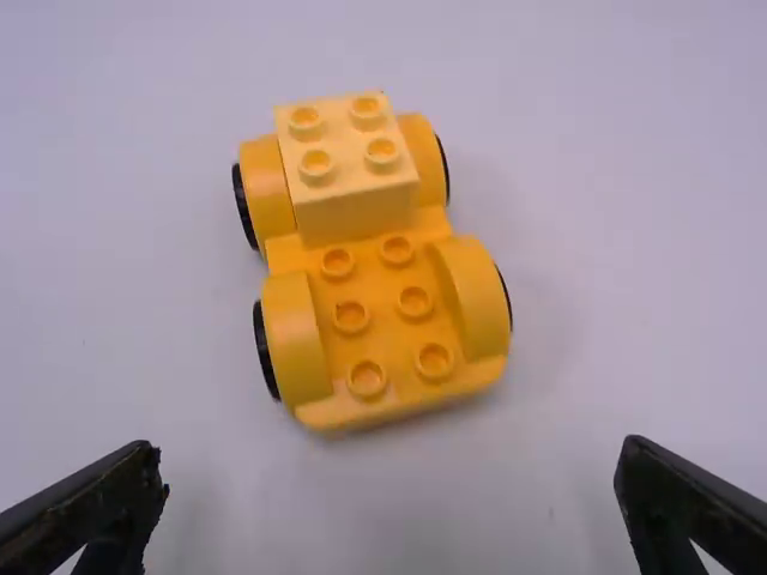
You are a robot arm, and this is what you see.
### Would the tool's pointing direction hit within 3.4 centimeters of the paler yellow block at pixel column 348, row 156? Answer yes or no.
no

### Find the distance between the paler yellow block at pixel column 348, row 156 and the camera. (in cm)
approx. 11.8 centimeters

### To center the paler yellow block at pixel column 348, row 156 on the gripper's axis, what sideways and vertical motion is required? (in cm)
left 1.0 centimeters / up 5.2 centimeters

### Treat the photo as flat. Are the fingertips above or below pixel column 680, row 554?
above

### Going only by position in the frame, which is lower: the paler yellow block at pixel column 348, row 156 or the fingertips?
the fingertips

